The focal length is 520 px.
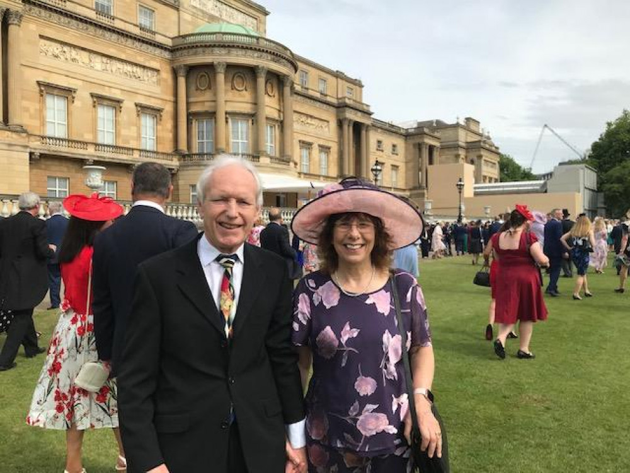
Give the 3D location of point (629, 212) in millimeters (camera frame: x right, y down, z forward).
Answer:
(9600, -722, 15844)

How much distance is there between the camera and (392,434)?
2.43 metres

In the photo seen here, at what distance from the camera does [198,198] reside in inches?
92.0

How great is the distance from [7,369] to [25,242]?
1729mm

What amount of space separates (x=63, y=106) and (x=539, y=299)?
2679 centimetres

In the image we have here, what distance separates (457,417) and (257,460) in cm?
349

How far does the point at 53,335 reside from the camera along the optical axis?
3.85 metres

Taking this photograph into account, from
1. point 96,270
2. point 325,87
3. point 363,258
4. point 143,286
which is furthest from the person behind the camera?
point 325,87

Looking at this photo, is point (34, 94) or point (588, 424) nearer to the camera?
point (588, 424)

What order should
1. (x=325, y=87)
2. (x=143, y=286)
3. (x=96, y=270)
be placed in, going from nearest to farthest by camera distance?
(x=143, y=286) < (x=96, y=270) < (x=325, y=87)

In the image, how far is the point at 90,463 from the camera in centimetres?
427

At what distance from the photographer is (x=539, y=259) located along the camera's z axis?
7031mm

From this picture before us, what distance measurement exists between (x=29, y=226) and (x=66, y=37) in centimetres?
2340

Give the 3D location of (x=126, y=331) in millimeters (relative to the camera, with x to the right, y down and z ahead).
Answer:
(-802, 403, 2203)

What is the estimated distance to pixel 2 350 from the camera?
6711 mm

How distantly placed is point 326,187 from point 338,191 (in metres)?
0.12

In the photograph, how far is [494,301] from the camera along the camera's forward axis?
827cm

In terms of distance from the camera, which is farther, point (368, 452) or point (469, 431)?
point (469, 431)

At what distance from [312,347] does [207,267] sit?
2.13 ft

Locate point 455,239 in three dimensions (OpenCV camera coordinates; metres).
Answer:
(8.00, 0.20, 29.44)

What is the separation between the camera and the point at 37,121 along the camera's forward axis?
2586 cm

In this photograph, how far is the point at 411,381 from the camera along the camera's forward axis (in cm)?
247

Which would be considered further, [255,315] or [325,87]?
[325,87]
